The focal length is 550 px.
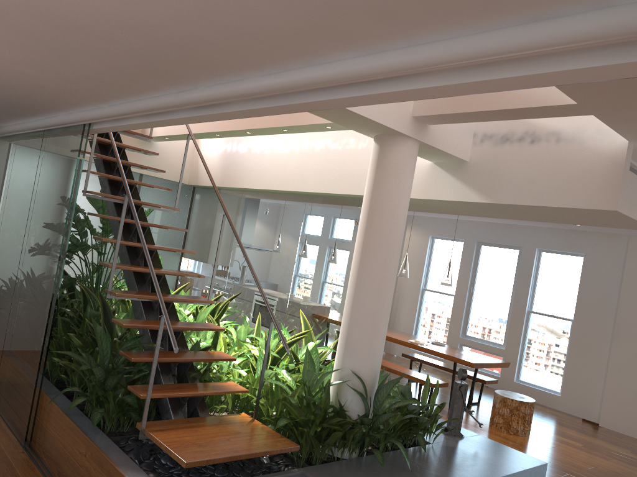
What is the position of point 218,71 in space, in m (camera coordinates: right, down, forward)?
(-0.41, -0.68, 2.24)

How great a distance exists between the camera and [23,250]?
448cm

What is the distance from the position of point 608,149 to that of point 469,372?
190 inches

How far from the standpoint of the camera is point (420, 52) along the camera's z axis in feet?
5.16

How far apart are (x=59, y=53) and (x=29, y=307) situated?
8.03 ft

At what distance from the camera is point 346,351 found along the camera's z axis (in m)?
3.78

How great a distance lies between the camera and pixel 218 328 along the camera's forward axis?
4.00 metres

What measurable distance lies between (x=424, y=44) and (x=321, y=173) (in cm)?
391

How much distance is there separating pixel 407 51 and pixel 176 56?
98 centimetres

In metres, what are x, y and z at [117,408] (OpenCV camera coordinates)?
(-1.26, 1.07, 3.45)

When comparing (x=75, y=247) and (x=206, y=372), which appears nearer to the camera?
(x=206, y=372)

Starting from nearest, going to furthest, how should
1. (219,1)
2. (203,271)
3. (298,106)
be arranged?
(219,1)
(298,106)
(203,271)

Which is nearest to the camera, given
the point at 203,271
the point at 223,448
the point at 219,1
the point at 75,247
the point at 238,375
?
the point at 219,1

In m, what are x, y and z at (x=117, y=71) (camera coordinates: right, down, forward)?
(-0.92, -0.76, 2.52)

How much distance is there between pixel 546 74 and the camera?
1.47 m

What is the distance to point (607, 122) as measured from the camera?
313 cm

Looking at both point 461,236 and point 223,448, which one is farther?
point 461,236

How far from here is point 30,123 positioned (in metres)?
4.50

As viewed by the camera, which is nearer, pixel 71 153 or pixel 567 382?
pixel 71 153

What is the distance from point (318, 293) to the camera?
5477 millimetres

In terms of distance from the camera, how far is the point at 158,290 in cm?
320

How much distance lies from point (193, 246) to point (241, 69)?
5.43 metres

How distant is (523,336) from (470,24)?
8.07 metres
